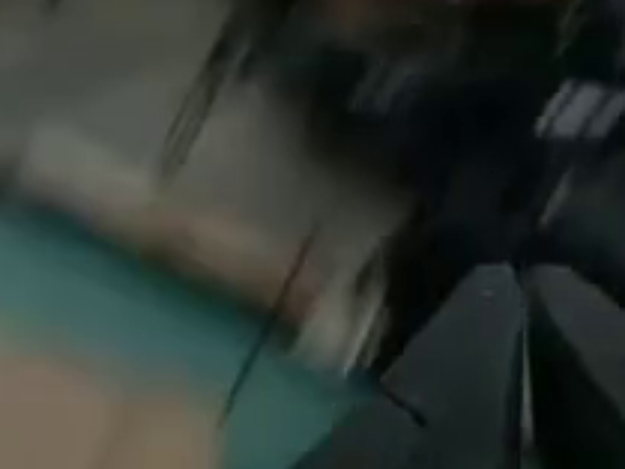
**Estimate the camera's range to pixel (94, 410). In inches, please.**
21.5 inches

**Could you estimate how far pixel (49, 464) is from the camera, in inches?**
19.5 inches

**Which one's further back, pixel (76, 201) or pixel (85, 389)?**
pixel (76, 201)

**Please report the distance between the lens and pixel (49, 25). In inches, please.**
157.3 inches

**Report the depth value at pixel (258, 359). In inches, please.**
29.1 inches

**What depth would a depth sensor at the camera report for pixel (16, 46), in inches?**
144.8 inches

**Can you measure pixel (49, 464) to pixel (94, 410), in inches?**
2.1 inches

